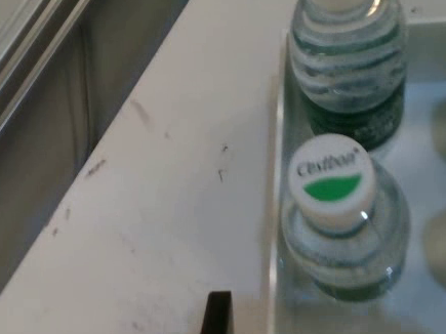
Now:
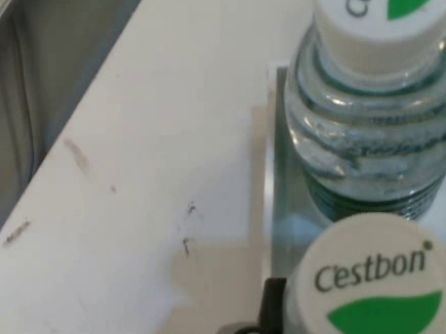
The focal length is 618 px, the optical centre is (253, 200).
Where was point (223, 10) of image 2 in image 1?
[250, 6]
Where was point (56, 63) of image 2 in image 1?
[111, 64]
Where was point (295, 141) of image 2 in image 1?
[297, 74]
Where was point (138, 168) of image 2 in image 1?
[186, 120]
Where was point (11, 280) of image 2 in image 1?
[92, 201]
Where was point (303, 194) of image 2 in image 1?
[307, 134]
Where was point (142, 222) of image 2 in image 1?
[188, 159]
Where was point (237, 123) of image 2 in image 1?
[259, 87]
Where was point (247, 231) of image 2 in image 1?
[266, 163]
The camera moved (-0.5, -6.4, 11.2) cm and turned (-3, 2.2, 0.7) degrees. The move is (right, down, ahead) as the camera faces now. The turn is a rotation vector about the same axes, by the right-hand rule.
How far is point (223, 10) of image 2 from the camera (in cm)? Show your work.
In image 1: (250, 6)
Lens distortion: small
Corrected for the turn = (250, 6) rotated by (3, -2.2, -0.7) degrees = (223, -30)
Disparity in y = -30 - 10 = -40 px
Pixels from centre = -30 - 200 = -230 px
Depth = (focal length * move down - pixels from centre * move ahead) / disparity = (618 * (-6.4) - (-230) * 11.2) / (-40) = (-3955.2 - (-2576)) / (-40) = -1379.2 / (-40) = 34.5 cm
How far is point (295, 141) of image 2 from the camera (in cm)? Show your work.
In image 1: (297, 74)
Lens distortion: small
Corrected for the turn = (297, 74) rotated by (3, -2.2, -0.7) degrees = (272, 40)
Disparity in y = 40 - 141 = -101 px
Pixels from centre = 40 - 200 = -160 px
Depth = (focal length * move down - pixels from centre * move ahead) / disparity = (618 * (-6.4) - (-160) * 11.2) / (-101) = (-3955.2 - (-1792)) / (-101) = -2163.2 / (-101) = 21.4 cm
